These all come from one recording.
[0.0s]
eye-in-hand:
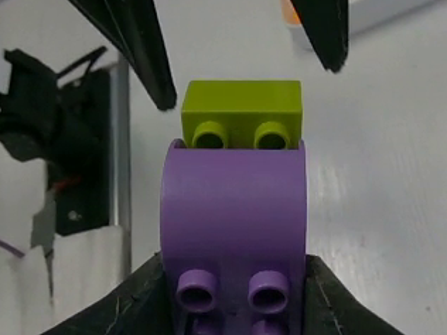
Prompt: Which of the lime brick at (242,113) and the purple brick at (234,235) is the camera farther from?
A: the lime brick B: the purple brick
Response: A: the lime brick

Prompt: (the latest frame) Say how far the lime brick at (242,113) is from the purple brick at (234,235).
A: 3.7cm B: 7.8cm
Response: A: 3.7cm

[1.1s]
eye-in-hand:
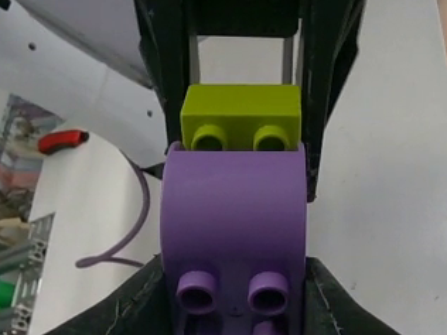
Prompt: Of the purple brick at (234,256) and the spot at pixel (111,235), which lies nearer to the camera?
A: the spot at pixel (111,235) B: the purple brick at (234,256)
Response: B: the purple brick at (234,256)

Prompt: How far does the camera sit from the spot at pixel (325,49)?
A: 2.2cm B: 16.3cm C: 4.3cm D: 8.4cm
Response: B: 16.3cm

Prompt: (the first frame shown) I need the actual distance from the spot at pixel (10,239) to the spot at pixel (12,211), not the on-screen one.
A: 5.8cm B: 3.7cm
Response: B: 3.7cm

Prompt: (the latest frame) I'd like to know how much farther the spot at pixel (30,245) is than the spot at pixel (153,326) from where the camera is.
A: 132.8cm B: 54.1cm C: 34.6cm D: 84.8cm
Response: D: 84.8cm

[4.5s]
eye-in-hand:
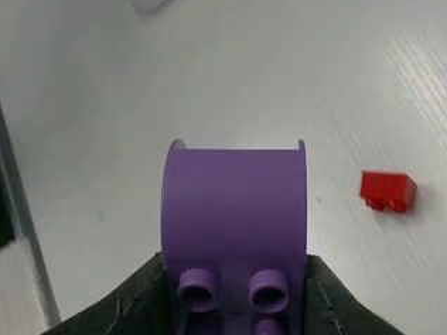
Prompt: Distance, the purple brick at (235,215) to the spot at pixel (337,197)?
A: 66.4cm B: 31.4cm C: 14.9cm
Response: B: 31.4cm

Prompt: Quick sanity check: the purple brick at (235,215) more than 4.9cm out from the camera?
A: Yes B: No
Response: A: Yes

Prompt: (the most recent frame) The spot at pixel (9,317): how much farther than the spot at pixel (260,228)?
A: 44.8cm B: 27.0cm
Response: A: 44.8cm

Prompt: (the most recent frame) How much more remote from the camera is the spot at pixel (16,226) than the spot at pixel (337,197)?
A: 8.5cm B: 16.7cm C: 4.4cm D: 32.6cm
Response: B: 16.7cm

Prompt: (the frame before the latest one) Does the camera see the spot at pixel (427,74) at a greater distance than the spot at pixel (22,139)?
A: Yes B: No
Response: B: No

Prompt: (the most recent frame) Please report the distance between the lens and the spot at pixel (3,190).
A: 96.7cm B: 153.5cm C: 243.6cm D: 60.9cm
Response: D: 60.9cm

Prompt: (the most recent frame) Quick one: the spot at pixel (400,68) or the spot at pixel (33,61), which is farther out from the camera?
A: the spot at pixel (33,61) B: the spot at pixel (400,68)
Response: A: the spot at pixel (33,61)

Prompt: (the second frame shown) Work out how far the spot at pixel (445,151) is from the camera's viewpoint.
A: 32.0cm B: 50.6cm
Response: B: 50.6cm

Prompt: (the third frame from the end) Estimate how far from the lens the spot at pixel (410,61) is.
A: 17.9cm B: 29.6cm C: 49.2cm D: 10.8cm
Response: C: 49.2cm

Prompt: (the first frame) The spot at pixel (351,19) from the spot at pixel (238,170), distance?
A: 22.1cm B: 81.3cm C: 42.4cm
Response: C: 42.4cm

